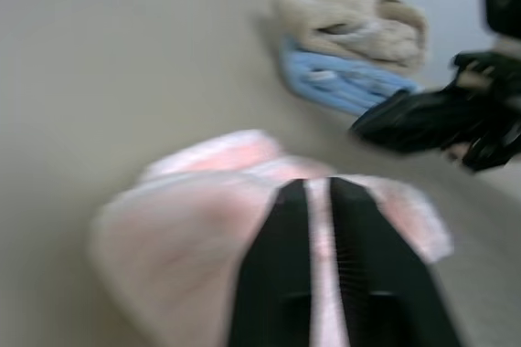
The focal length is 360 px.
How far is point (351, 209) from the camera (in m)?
0.078
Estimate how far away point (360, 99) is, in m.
0.373
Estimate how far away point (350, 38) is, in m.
0.366
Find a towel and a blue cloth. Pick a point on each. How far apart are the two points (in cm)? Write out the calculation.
Towel: pixel (334, 21), depth ~ 36.6 cm
Blue cloth: pixel (350, 86), depth ~ 36.9 cm
Gap across the image ~ 6.8 cm
Depth gap = 36.9 - 36.6 = 0.3 cm
Straight-line distance = sqrt(gap across the image**2 + depth gap**2) = sqrt(6.8**2 + 0.3**2) = 6.8 cm
